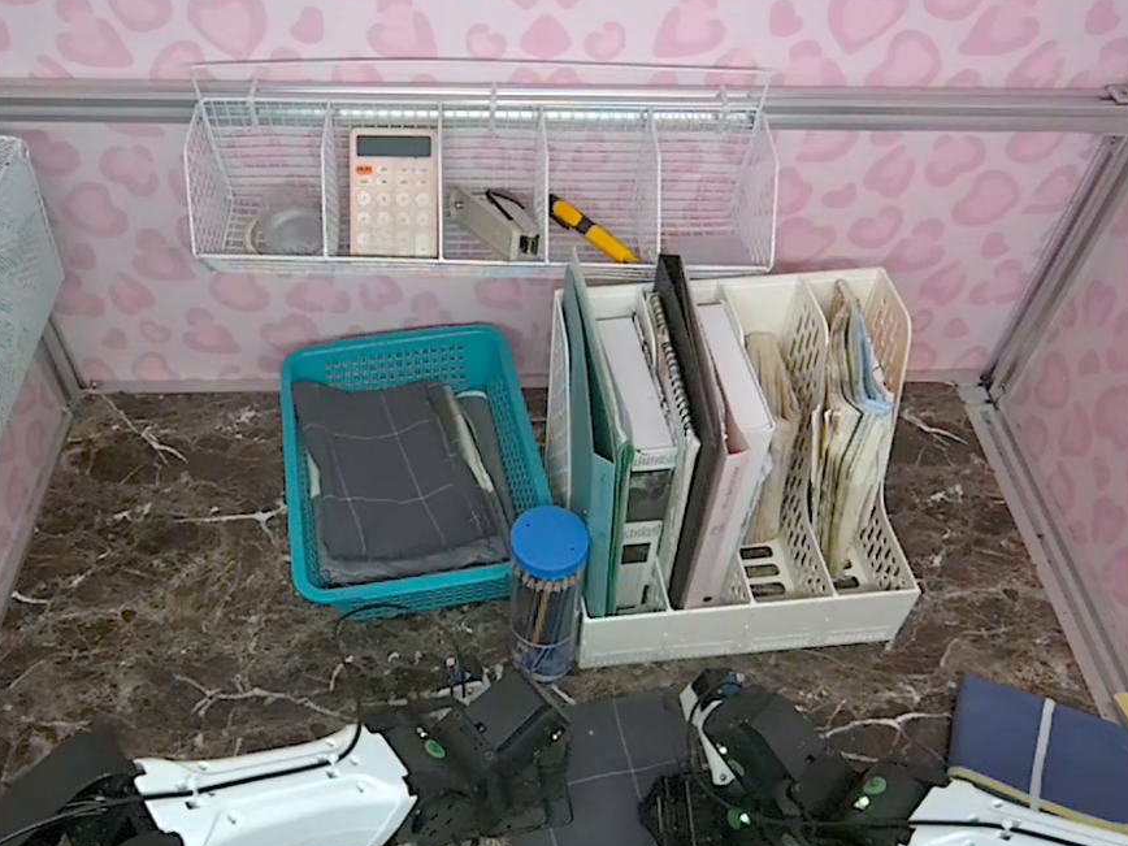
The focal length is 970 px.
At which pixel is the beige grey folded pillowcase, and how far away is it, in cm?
(474, 413), 115.6 cm
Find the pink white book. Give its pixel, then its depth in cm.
(738, 399), 88.3 cm
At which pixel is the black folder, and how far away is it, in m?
(699, 384), 0.803 m
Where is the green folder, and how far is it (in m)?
(607, 461), 0.750 m
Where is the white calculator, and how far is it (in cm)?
(394, 176), 96.4 cm
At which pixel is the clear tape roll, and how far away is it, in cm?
(299, 230), 99.8 cm
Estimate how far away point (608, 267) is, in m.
0.988
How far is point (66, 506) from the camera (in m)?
1.122
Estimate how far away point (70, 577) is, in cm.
105.4
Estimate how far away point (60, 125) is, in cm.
100.9
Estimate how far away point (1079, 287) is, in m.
1.121
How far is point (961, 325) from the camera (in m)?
1.216
